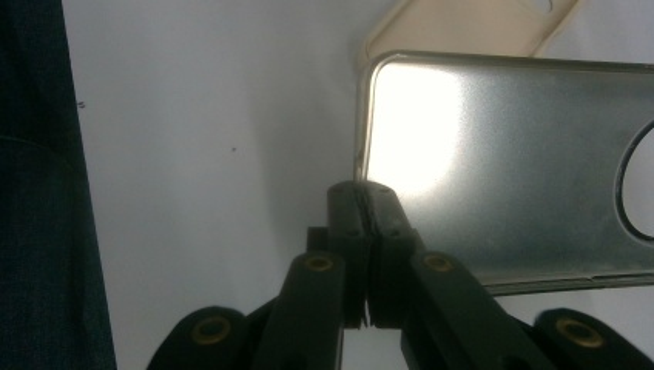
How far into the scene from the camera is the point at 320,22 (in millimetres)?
181

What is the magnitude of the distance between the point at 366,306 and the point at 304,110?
116mm

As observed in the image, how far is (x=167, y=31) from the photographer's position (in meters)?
0.164

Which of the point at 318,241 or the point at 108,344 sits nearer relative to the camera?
the point at 318,241

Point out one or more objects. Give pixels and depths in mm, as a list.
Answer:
- grey case (502, 168): 103 mm

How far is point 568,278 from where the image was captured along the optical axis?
12.2cm

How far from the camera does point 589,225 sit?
115 millimetres

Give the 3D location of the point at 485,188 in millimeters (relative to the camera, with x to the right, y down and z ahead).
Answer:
(50, 1, 105)

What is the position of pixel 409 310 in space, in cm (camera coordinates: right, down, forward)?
(1.8, 2.8, 7.4)

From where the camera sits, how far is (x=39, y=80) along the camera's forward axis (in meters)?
0.153

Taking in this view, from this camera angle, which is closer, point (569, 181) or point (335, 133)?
point (569, 181)

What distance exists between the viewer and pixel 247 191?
0.533 feet

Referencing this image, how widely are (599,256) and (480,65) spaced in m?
0.085

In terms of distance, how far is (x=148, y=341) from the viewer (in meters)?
0.146

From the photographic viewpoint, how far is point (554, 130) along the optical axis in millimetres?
99

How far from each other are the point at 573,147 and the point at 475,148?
1.26 inches

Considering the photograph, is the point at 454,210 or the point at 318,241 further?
the point at 454,210

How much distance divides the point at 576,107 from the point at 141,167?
0.557 feet
